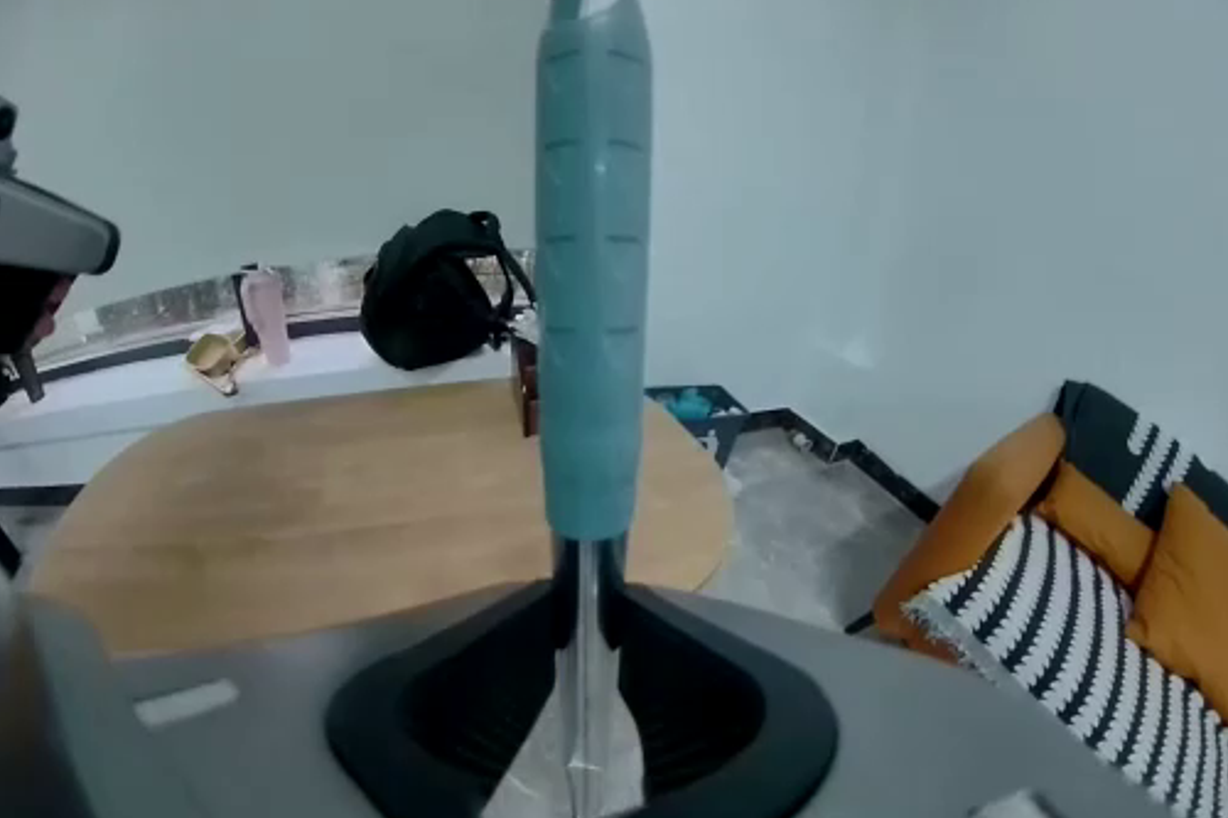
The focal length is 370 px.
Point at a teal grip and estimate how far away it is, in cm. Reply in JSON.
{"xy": [593, 70], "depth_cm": 6.6}
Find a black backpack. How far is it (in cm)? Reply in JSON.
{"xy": [428, 310], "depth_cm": 78.5}
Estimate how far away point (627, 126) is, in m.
0.071
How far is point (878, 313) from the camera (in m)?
1.056
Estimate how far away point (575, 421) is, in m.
0.086
